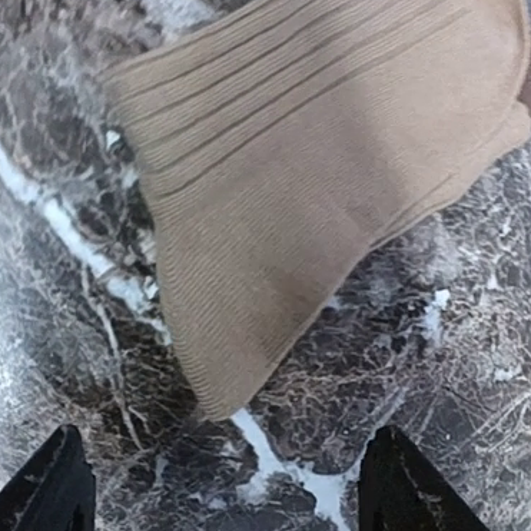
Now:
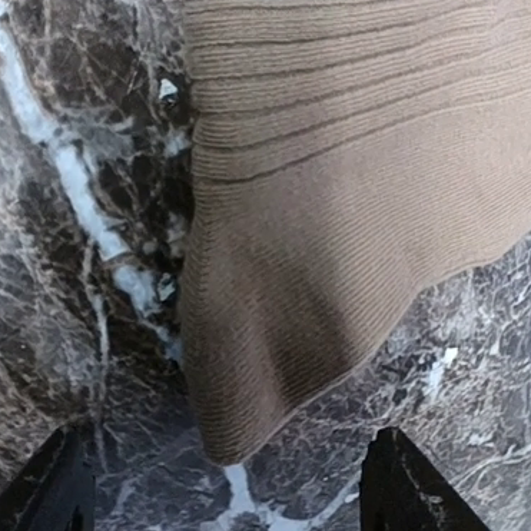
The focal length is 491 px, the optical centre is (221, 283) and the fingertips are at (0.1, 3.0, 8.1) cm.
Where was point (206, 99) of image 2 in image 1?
[134, 138]
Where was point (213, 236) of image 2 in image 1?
[170, 239]
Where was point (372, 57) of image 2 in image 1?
[250, 65]
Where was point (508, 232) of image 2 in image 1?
[459, 170]
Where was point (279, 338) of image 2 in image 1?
[243, 306]
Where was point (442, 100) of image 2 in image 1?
[338, 75]
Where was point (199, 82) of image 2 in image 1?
[126, 127]
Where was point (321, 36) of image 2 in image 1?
[198, 65]
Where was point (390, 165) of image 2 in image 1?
[309, 143]
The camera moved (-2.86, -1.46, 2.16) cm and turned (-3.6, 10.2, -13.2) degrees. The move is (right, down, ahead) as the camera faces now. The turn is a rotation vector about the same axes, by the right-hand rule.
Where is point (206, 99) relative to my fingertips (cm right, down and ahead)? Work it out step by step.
In image 1: (134, 138)
Lens distortion: small
Without the rotation = (134, 138) rotated by (3.6, -10.2, 13.2) degrees = (80, 69)
Shift in x = 80 - 206 = -126 px
Pixels from centre = 80 - 221 = -141 px
Depth = (focal length · move right - pixels from centre · move ahead) / shift = (491 · (-2.86) - (-141) · 2.16) / (-126) = (-1404.26 - (-304.56)) / (-126) = -1099.7 / (-126) = 8.7 cm
Right of the camera = (x - centre x) · depth / focal length = (206 - 221) · 8.7 / 491 = -0.3 cm
Down from the camera = (y - centre y) · depth / focal length = (99 - 283) · 8.7 / 491 = -3.3 cm
From the fingertips = (right, down, depth) - fingertips = (-0.3, -3.3, 8.7) - (0.1, 3.0, 8.1) = (-0.4, -6.3, 0.6) cm
Between the fingers? no
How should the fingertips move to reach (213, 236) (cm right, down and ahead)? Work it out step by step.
In image 1: (170, 239)
Lens distortion: small
Without the rotation = (170, 239) rotated by (3.6, -10.2, 13.2) degrees = (95, 185)
Shift in x = 95 - 213 = -118 px
Pixels from centre = 95 - 221 = -126 px
Depth = (focal length · move right - pixels from centre · move ahead) / shift = (491 · (-2.86) - (-126) · 2.16) / (-118) = (-1404.26 - (-272.16)) / (-118) = -1132.1 / (-118) = 9.6 cm
Right of the camera = (x - centre x) · depth / focal length = (213 - 221) · 9.6 / 491 = -0.2 cm
Down from the camera = (y - centre y) · depth / focal length = (236 - 283) · 9.6 / 491 = -0.9 cm
From the fingertips = (right, down, depth) - fingertips = (-0.2, -0.9, 9.6) - (0.1, 3.0, 8.1) = (-0.3, -3.9, 1.5) cm
Between the fingers? no
